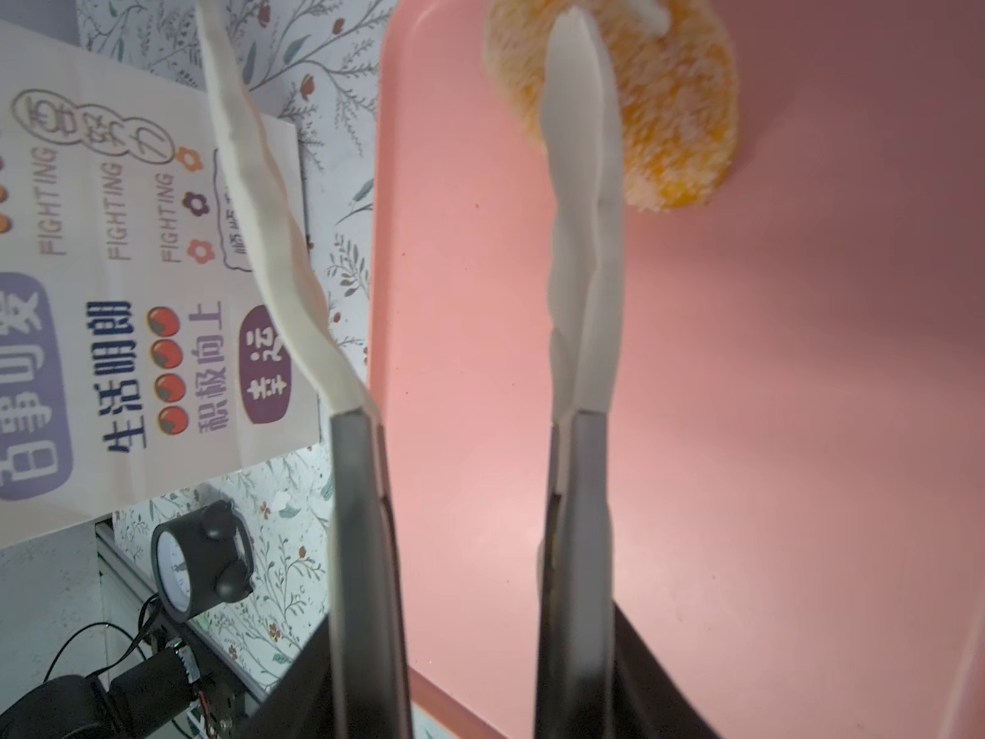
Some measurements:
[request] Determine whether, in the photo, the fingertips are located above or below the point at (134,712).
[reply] above
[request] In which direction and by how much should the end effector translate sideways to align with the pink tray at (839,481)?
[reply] 127mm to the right
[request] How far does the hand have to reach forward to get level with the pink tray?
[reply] 47mm
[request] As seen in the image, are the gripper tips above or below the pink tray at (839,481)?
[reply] below
